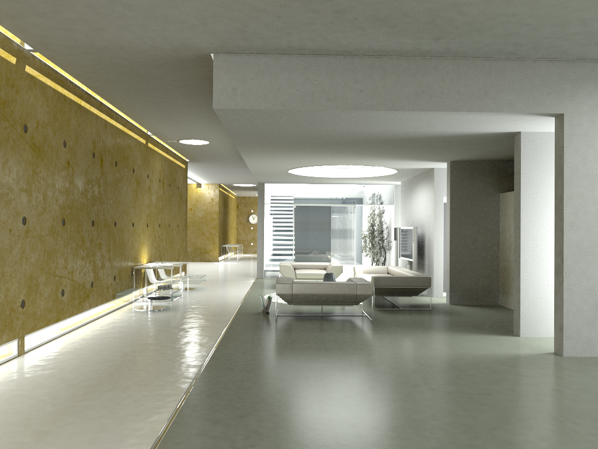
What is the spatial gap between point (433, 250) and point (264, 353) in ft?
19.8

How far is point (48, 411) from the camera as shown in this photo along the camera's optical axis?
12.8 feet

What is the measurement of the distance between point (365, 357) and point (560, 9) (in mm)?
3818

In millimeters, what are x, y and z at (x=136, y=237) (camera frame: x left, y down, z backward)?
(3088, 239, -9869)

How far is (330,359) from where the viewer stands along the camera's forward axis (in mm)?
5512

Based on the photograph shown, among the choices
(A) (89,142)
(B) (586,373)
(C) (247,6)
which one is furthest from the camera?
(A) (89,142)

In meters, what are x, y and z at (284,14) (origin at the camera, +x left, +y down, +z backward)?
(0.13, -1.87, -4.64)

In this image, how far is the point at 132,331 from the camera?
22.8 ft

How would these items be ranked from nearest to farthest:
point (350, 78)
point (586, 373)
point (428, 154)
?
point (586, 373), point (350, 78), point (428, 154)

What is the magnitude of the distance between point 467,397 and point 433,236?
679 cm

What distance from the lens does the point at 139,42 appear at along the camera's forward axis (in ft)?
17.6

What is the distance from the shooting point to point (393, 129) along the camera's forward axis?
6.77 metres

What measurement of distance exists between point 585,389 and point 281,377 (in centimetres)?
269

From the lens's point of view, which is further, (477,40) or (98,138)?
(98,138)

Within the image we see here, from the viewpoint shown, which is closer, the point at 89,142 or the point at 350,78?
the point at 350,78

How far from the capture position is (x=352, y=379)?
4802mm

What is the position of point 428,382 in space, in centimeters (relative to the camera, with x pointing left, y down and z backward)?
(-118, 144, -471)

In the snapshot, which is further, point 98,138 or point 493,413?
point 98,138

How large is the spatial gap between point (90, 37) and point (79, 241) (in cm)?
299

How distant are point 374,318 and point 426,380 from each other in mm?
3329

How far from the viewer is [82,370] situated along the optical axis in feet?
16.5

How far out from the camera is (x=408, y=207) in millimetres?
13071

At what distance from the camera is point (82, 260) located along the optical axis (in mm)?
7240
